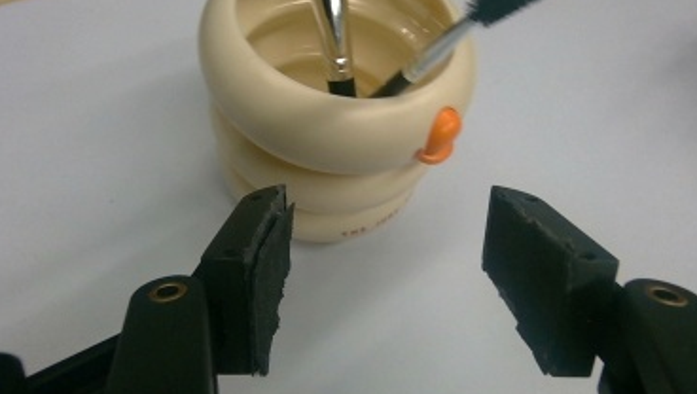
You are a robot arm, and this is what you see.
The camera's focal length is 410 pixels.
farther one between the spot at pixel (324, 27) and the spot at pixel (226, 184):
spot at pixel (226, 184)
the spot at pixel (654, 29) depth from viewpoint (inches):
13.5
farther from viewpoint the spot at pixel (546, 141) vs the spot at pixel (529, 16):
spot at pixel (529, 16)
